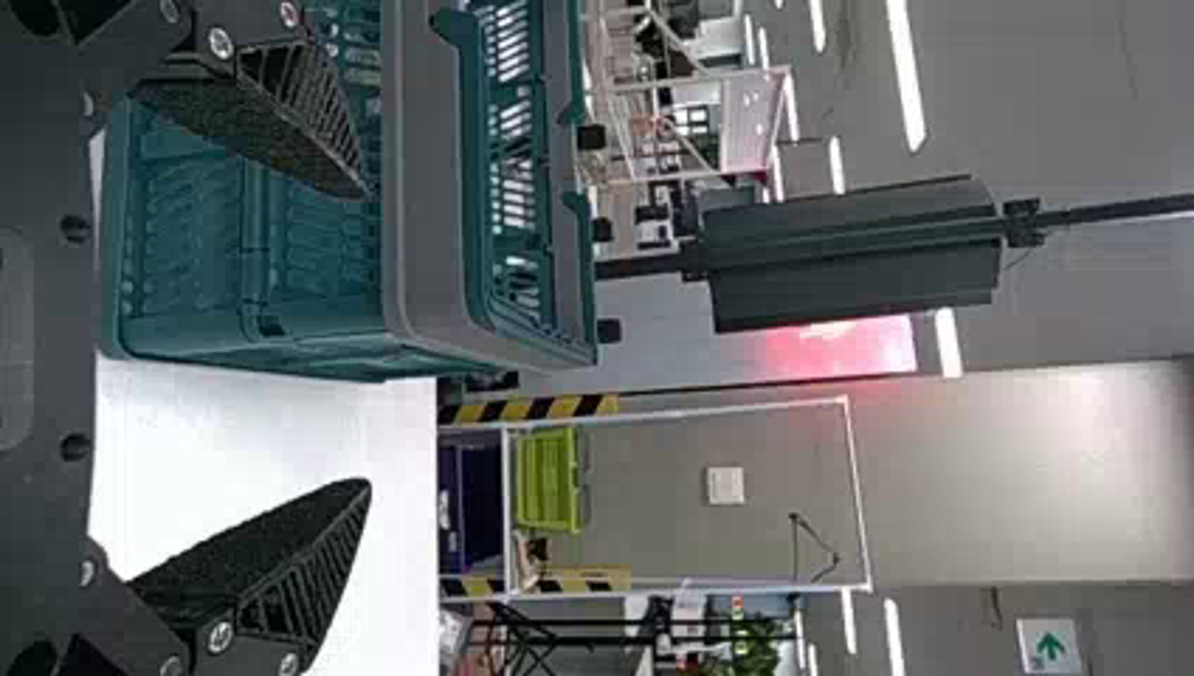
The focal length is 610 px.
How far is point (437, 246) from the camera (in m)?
0.30
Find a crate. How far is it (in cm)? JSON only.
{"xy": [260, 283], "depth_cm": 32.0}
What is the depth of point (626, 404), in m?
2.38
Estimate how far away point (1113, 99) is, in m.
2.43
